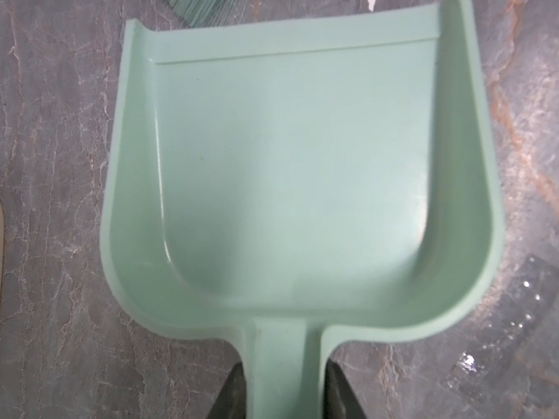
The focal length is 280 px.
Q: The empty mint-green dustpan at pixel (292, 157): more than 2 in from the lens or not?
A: Yes
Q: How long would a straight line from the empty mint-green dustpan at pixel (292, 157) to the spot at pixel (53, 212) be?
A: 7.2 in
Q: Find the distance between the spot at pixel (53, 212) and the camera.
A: 7.9 in
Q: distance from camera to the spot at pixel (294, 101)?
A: 5.0 in
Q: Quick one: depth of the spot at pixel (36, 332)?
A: 7.9 in
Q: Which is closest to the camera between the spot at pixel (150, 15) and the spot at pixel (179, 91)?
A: The spot at pixel (179, 91)
